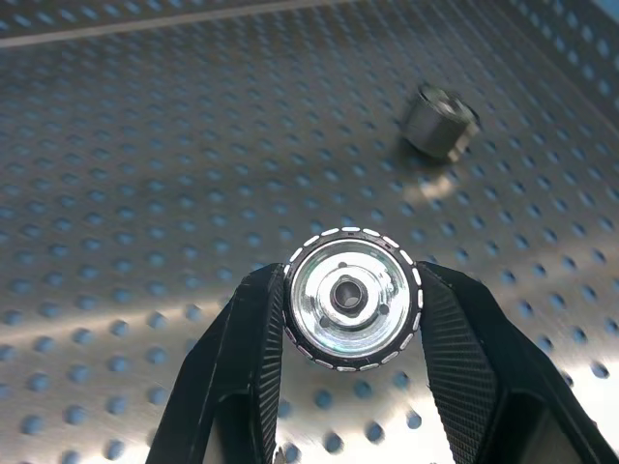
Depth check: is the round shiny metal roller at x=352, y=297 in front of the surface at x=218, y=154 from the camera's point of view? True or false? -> True
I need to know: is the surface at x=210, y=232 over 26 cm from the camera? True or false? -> False
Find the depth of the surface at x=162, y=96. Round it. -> 27 cm
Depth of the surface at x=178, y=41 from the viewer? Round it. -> 30 cm
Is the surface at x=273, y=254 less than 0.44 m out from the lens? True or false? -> True
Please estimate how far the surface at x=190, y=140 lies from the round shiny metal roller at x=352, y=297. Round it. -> 18 cm
